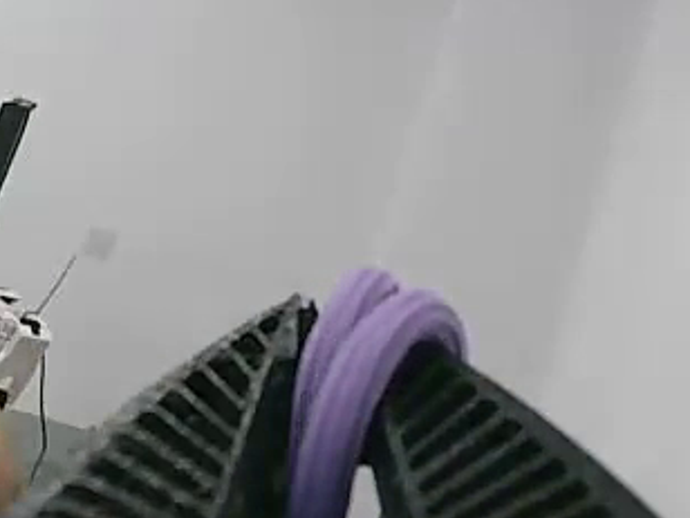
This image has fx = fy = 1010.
Checking: how far is the spot at [303, 247] from my camera right now?
A) 2 feet
B) 11 feet
C) 3 feet
D) 6 feet
D
is the camera less than 4 feet away from the spot at [343, 77]
A) Yes
B) No
B
Estimate the camera's range to the spot at [287, 252].
A) 13 feet
B) 6 feet
C) 3 feet
D) 28 feet
B
Depth of the spot at [283, 198] from the viewer?
A) 10 feet
B) 17 feet
C) 6 feet
C
Which one is more in the foreground, the spot at [655, 299] or the spot at [348, 23]?
A) the spot at [655, 299]
B) the spot at [348, 23]
A
